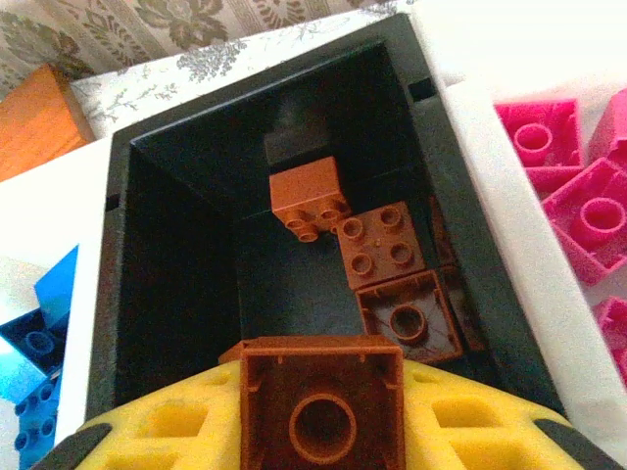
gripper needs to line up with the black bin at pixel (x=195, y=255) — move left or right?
left

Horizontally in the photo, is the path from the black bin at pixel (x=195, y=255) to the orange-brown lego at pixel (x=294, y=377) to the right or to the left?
right

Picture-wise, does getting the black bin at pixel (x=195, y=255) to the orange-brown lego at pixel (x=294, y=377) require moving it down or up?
down

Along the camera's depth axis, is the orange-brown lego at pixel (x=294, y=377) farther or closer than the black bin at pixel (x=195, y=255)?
closer

